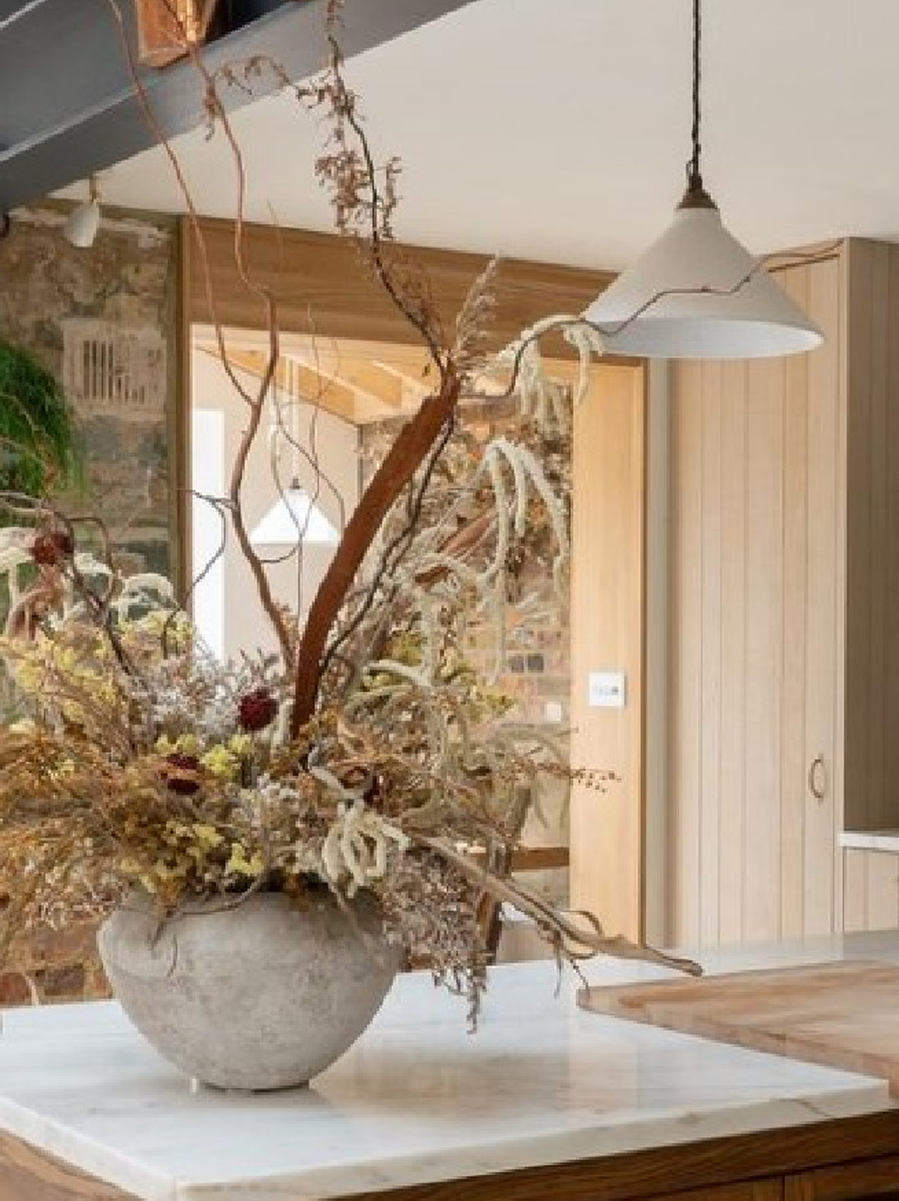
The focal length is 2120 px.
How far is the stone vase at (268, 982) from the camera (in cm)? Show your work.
Edge pixels: (104, 978), (401, 955)
Actual size ≈ 29.6 cm
Size in pixels = √((401 - 104)² + (978 - 955)²) = 298 px
Distance from the camera = focal length · actual size / size in pixels = 2120 · 29.6 / 298 = 210.6 cm
